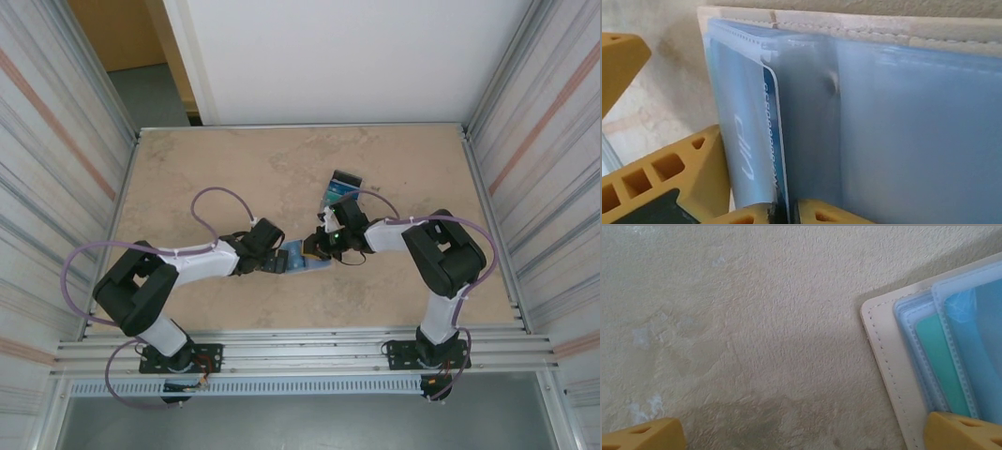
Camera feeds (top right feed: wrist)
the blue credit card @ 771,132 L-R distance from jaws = Left by 0.4 cm.
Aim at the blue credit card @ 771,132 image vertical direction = Up.
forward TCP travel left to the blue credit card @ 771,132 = 0.7 cm.
